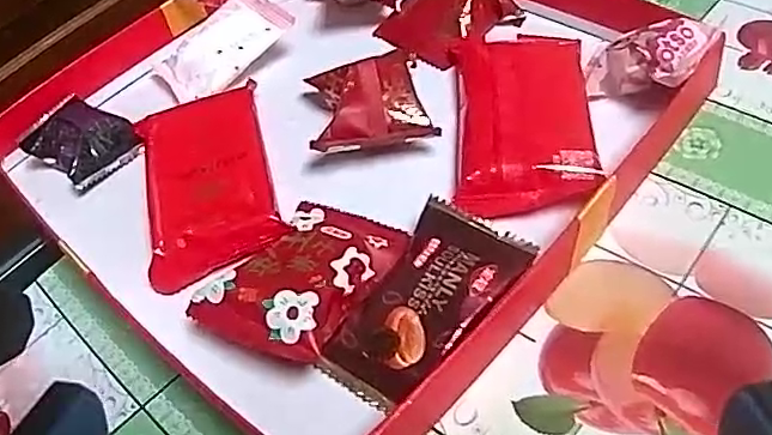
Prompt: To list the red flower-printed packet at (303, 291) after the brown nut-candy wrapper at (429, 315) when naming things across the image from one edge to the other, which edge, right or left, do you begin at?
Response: right

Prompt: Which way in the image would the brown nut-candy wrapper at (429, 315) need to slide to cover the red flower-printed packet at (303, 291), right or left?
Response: left

